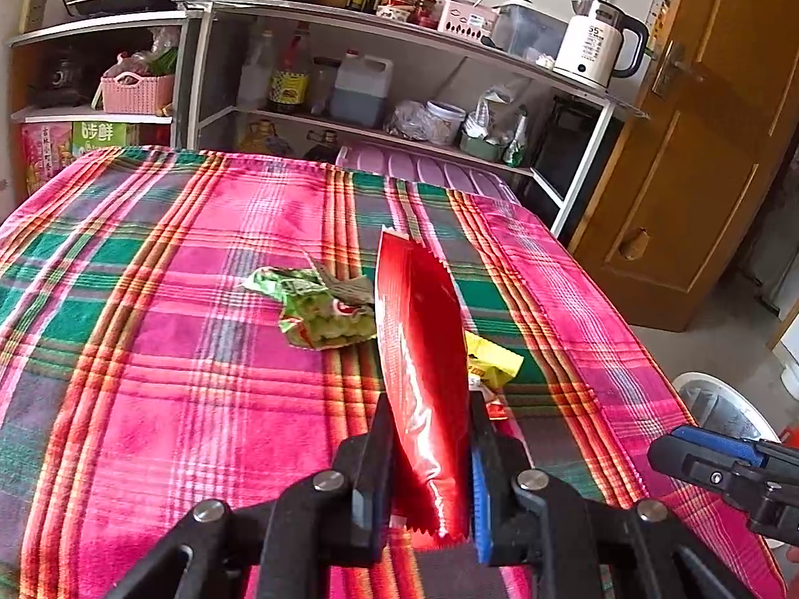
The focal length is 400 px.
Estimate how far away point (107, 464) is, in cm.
11.9
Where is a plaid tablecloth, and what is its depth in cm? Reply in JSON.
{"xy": [143, 374], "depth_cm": 16.4}
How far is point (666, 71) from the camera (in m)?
0.826
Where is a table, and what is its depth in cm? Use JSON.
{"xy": [626, 385], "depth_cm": 27.3}
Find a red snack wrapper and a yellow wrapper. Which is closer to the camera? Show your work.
Red snack wrapper: at (417, 347), depth ≈ 10.4 cm
Yellow wrapper: at (492, 363), depth ≈ 21.0 cm
Compare the depths: 10.4 < 21.0
Closer: red snack wrapper
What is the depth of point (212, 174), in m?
0.349
